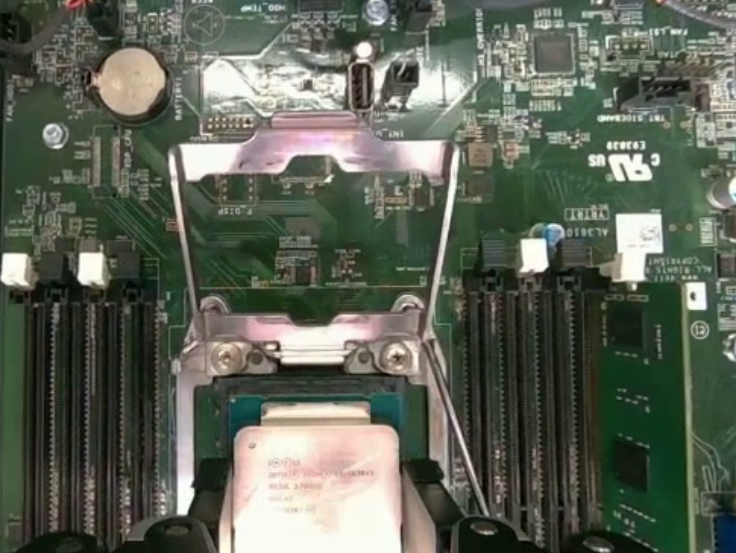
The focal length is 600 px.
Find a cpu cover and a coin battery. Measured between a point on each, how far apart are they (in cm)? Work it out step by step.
Cpu cover: at (314, 154), depth ≈ 17.4 cm
Coin battery: at (131, 82), depth ≈ 17.2 cm
Difference in the image plane ≈ 5.6 cm
Depth difference = 17.4 - 17.2 = 0.2 cm
Straight-line distance = √(difference in the image plane² + depth difference²) = √(5.6² + 0.2²) = 5.6 cm
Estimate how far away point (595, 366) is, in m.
0.16
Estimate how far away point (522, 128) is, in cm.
17.4
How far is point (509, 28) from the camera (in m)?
0.18
